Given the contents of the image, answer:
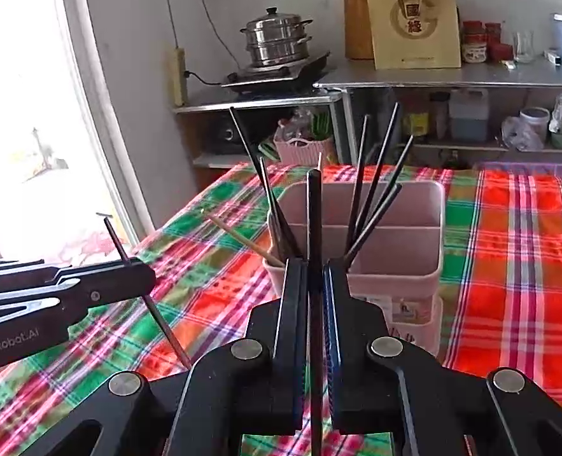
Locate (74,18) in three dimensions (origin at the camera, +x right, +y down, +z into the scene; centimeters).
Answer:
(-77.7, -72.9, 113.7)

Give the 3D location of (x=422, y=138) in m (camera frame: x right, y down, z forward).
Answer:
(0.574, -0.352, 1.484)

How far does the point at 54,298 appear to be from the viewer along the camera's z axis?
0.502ft

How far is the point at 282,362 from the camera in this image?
8.4 cm

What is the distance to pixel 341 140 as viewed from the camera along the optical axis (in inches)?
51.64

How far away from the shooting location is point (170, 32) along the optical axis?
142.7cm

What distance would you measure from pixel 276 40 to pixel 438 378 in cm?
147.3

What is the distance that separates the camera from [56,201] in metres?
2.767

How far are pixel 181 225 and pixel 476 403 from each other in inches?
23.55

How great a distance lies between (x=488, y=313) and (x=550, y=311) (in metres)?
0.067

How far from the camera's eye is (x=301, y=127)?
139.1cm

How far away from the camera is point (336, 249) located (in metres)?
0.340

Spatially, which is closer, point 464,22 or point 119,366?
point 119,366

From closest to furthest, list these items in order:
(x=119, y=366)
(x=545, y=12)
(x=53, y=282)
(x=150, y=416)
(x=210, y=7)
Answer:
(x=150, y=416) < (x=53, y=282) < (x=119, y=366) < (x=545, y=12) < (x=210, y=7)

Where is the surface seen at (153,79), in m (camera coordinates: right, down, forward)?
(-0.521, -0.574, 1.427)

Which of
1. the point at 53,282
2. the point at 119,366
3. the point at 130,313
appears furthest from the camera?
the point at 130,313

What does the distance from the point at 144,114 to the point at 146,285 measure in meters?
1.399

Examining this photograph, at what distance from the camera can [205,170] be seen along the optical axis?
1.727m

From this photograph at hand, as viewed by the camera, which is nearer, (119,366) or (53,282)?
(53,282)

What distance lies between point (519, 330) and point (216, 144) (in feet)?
5.053

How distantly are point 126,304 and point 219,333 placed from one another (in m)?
0.155

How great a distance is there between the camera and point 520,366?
288 mm
